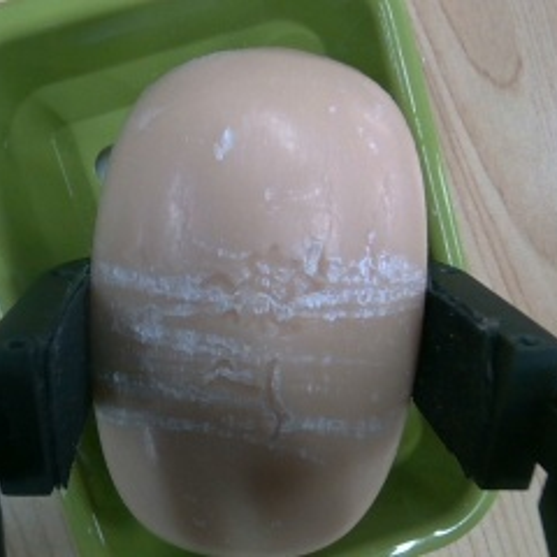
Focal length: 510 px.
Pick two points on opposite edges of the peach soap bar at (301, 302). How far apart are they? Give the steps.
Actual size ≈ 5.3 cm
Edge pixels: (93, 302), (423, 302)
Size in the image = 423 - 93 = 330 px
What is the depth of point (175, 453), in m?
0.082
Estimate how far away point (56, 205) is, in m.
0.114
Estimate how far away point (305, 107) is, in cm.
7.4
